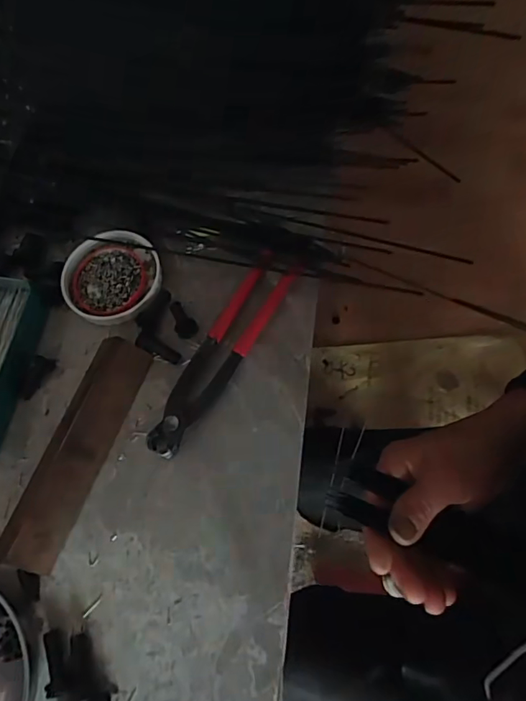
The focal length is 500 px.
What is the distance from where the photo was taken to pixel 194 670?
1.073ft

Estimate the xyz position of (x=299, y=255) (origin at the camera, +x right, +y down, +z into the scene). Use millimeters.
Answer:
(31, -83, 437)

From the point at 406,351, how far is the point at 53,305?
100.9 cm

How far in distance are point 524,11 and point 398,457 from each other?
147.7 centimetres

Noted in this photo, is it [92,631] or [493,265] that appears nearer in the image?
[92,631]

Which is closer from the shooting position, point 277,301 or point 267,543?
point 267,543

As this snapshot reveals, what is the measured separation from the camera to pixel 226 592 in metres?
0.344

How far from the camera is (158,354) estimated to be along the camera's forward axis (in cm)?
41.0

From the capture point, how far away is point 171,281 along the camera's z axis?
0.441 meters

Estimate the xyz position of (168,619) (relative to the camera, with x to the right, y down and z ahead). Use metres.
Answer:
(-0.065, 0.186, 0.339)

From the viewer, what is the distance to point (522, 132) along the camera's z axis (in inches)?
63.12

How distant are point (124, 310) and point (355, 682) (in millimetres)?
414

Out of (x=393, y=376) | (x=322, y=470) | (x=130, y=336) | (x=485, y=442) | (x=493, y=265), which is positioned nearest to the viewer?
(x=485, y=442)

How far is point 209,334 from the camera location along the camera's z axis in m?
0.407

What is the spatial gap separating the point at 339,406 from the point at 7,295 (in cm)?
90.4

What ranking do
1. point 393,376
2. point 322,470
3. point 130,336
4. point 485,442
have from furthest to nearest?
point 393,376
point 322,470
point 130,336
point 485,442

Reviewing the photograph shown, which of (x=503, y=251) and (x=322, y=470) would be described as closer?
(x=322, y=470)

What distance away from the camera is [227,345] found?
410mm

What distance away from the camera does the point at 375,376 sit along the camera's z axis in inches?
49.27

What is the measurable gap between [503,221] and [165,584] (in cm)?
149.9

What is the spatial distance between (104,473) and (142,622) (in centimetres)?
10.9

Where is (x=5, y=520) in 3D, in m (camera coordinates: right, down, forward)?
(-0.199, 0.131, 0.370)

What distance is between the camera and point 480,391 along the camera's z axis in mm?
1243
